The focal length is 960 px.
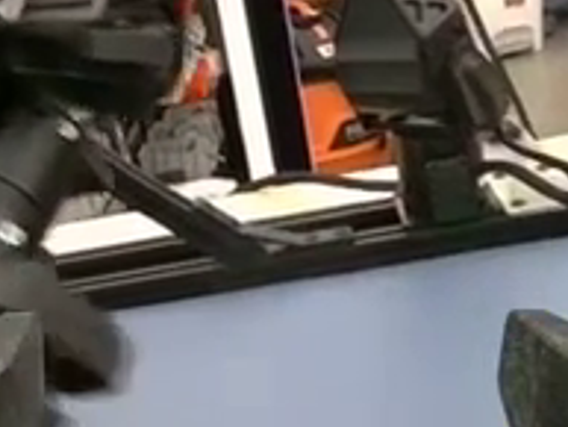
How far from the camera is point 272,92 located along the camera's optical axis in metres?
2.402

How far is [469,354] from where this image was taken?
0.512m

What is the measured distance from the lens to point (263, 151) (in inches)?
96.66

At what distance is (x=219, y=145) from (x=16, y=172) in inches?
94.50

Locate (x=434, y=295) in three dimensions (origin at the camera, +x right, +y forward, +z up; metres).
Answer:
(0.086, 0.575, -0.048)

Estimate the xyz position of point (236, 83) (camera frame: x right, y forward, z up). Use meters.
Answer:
(-0.124, 2.398, 0.328)

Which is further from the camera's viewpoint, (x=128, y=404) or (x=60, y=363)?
(x=128, y=404)

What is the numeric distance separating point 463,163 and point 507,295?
10.0 cm

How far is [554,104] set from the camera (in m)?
3.255

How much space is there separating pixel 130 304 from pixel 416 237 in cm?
19.1

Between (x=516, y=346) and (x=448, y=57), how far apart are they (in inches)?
19.94

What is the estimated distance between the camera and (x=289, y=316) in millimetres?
581

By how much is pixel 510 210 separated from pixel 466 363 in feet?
0.497

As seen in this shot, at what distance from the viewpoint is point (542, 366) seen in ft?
0.325

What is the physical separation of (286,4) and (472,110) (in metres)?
1.792

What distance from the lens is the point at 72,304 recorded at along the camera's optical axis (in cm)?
29.7

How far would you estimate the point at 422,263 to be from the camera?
0.617 m

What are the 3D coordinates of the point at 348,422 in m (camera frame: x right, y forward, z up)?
(0.030, 0.474, -0.102)

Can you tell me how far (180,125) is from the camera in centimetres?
273.3
